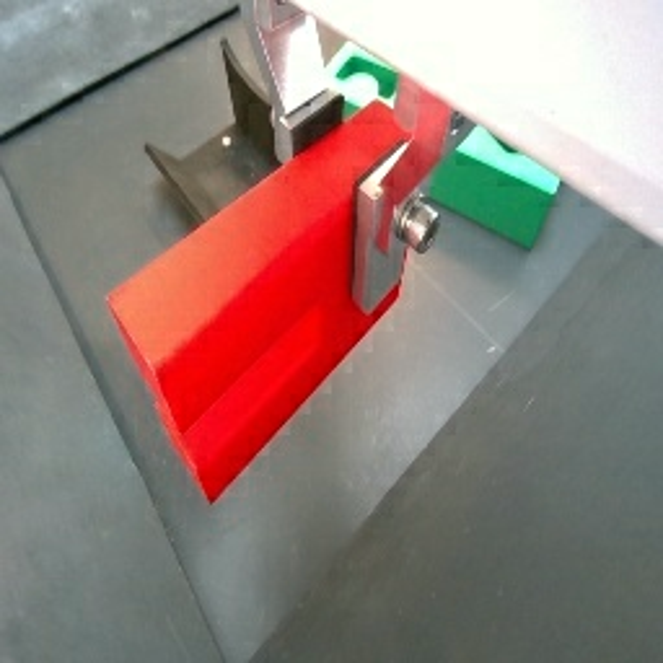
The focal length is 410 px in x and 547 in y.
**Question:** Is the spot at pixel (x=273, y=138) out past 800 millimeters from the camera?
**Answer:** No

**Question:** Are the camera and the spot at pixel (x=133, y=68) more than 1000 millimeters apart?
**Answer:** No

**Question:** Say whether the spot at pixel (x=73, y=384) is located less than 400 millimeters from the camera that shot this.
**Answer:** Yes

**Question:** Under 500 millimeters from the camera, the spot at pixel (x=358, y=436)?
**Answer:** Yes

